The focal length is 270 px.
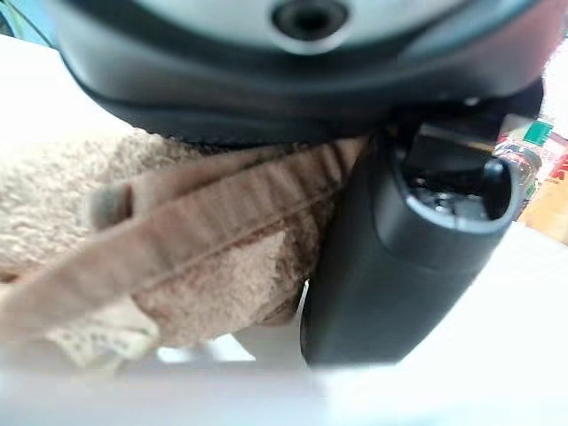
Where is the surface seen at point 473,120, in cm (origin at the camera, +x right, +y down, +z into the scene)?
(3.4, -2.1, 5.3)

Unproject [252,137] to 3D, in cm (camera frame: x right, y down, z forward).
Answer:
(-1.1, -2.1, 6.3)

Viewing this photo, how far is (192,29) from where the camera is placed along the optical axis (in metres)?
0.040

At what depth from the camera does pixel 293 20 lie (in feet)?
0.131

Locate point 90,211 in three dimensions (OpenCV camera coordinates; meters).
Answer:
(-0.048, -0.003, 0.062)

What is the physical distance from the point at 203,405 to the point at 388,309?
75 millimetres

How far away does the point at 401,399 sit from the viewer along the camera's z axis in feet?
0.379

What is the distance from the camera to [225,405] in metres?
0.097

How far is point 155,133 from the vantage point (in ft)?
0.205

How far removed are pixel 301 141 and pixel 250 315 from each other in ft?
0.161

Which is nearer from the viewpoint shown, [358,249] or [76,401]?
[358,249]

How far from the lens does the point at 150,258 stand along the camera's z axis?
6.4 cm

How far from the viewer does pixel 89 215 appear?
0.062 m

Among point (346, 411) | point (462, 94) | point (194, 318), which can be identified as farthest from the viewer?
point (346, 411)

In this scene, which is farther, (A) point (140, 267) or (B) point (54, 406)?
(B) point (54, 406)

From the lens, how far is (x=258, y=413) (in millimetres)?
98

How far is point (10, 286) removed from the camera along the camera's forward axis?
6.1cm

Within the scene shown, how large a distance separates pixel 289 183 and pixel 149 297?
45 millimetres

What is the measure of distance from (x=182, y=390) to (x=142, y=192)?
75mm

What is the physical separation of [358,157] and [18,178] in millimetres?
82

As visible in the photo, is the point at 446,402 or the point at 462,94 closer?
the point at 462,94

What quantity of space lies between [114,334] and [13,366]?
5.5 cm

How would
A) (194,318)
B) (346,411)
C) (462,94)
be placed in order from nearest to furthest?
(462,94) < (194,318) < (346,411)
